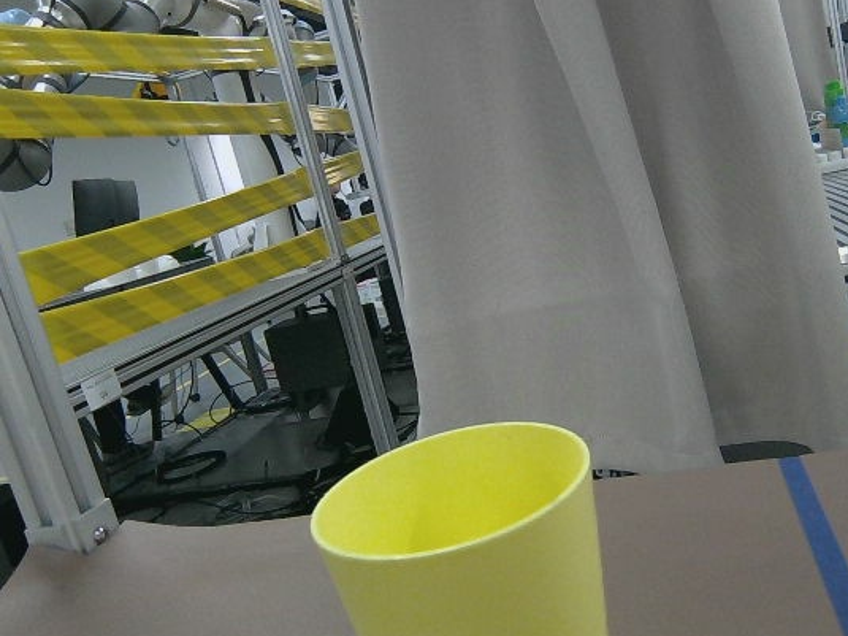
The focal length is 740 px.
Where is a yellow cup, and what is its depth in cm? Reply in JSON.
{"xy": [492, 568], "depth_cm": 16.4}
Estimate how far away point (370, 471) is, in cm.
20.2
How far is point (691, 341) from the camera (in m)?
0.854
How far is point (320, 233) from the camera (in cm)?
220.9
